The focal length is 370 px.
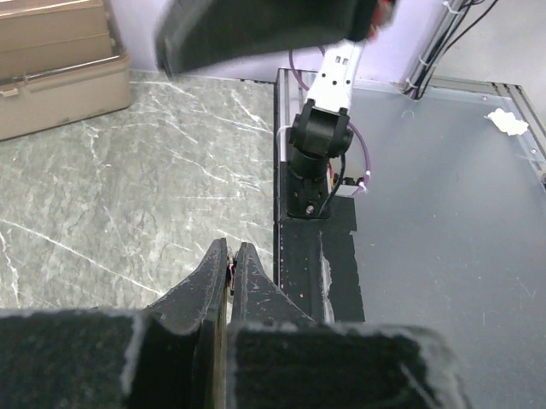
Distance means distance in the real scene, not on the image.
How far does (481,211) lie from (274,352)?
0.73 m

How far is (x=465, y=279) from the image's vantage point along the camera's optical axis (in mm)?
573

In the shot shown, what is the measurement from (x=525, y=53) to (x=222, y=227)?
2.812 feet

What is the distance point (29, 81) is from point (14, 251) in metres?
0.26

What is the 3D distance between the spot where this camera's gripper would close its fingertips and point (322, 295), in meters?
0.40

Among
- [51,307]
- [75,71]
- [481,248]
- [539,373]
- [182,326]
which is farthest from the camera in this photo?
[481,248]

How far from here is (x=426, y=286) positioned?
55.6cm

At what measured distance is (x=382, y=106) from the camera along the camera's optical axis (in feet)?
2.59

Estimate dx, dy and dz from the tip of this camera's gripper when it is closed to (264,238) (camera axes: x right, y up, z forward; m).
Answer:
(0.001, -0.033, 0.419)

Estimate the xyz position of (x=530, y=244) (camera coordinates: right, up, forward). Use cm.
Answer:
(42.8, -6.8, 63.4)

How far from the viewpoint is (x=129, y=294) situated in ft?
1.59

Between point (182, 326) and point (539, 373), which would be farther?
point (539, 373)

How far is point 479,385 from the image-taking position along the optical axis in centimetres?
48.4

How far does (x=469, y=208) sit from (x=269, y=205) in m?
0.35

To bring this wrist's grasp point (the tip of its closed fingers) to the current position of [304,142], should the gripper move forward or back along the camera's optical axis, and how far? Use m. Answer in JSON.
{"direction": "forward", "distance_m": 0.391}

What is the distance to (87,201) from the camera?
558 millimetres

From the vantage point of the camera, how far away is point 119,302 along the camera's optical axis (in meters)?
0.48

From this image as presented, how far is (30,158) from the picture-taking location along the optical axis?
0.59 meters

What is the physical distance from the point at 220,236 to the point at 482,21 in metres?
0.76

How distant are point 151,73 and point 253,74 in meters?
0.22

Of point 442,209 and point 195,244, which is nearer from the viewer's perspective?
point 195,244

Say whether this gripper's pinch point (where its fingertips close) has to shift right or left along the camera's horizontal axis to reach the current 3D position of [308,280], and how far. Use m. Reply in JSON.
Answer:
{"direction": "right", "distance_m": 0.065}

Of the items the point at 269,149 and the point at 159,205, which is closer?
the point at 159,205

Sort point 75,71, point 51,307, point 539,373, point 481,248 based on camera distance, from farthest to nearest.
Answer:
point 481,248 > point 75,71 > point 539,373 > point 51,307

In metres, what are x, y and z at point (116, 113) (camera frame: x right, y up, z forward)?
(-0.294, 0.170, 0.674)

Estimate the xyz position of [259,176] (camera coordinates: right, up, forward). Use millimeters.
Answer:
(-24, 47, 635)

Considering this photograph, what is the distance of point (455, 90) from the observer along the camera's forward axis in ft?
2.83
